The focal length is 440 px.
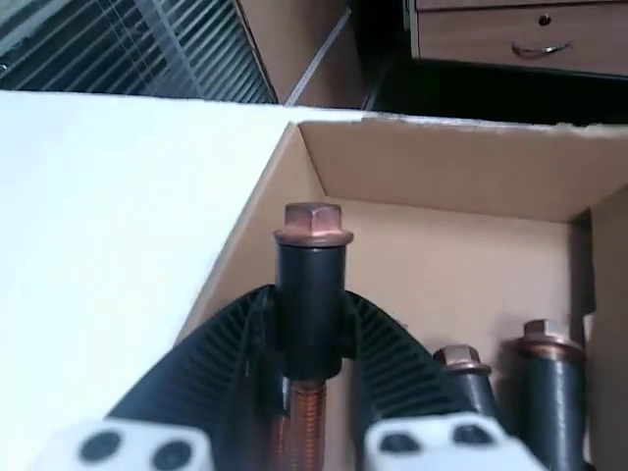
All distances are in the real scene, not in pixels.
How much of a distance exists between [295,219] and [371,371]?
0.159 ft

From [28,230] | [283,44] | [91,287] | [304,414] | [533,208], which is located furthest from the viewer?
[283,44]

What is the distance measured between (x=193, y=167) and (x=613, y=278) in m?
0.239

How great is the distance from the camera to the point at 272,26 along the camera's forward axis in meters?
1.039

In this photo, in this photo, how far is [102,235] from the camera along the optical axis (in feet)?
0.875

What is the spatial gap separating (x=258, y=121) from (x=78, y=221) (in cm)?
13.4

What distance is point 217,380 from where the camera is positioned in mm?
92

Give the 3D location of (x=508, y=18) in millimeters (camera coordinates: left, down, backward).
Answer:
(-384, -450, -917)

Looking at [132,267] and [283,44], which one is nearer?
[132,267]

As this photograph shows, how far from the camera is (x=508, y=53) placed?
0.981m

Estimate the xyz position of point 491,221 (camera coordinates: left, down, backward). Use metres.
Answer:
(-0.079, -0.007, -0.208)

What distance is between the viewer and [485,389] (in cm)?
14.9

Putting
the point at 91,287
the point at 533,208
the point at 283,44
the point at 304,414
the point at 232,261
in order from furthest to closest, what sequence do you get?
the point at 283,44, the point at 91,287, the point at 533,208, the point at 232,261, the point at 304,414

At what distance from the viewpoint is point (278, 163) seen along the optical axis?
0.193 metres

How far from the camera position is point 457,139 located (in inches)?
7.21

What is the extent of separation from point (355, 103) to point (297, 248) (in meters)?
1.399

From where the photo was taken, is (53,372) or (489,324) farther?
(53,372)

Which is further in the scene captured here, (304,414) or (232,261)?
(232,261)

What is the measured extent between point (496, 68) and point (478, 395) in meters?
0.979

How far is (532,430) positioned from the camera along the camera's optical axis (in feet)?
0.450

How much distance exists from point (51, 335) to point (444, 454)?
22.1cm

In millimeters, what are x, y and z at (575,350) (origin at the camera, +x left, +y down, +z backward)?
(-84, 38, -148)

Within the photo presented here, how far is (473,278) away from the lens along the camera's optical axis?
19.2cm
